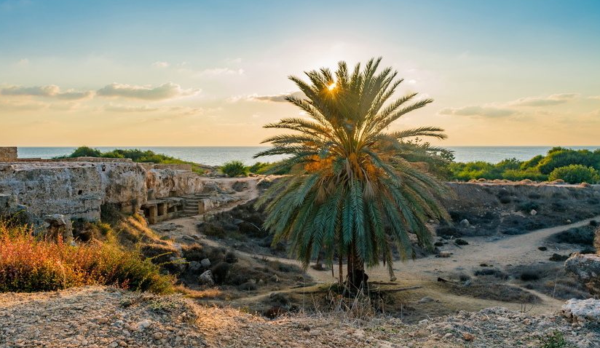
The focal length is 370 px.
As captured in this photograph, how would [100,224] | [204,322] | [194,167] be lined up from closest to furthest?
[204,322], [100,224], [194,167]

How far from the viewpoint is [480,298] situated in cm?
1222

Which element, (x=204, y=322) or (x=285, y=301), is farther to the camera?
(x=285, y=301)

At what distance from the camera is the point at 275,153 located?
427 inches

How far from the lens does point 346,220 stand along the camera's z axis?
975 cm

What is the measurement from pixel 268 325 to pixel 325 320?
1.06 meters

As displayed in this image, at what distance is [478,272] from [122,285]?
1455 centimetres

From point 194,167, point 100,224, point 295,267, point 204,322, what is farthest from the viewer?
point 194,167

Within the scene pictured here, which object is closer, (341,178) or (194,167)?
(341,178)

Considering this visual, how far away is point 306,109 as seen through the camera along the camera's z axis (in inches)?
433

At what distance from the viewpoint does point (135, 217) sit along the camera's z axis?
15.2m

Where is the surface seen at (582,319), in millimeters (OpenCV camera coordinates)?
(4982, 2576, 6603)

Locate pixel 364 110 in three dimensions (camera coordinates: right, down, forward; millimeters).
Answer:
(1825, -1807, 10514)

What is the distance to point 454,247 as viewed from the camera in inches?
827

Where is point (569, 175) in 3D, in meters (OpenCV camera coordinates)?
(28.00, 0.10, 38.70)

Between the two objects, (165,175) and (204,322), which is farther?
(165,175)

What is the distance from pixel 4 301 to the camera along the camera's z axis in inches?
204

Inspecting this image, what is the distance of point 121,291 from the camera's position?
6.16 meters

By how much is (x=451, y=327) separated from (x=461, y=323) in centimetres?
45

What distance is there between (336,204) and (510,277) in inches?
388

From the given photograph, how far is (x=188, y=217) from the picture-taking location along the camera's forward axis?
2033 cm

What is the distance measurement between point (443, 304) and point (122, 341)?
9748 mm

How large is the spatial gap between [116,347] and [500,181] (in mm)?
35811
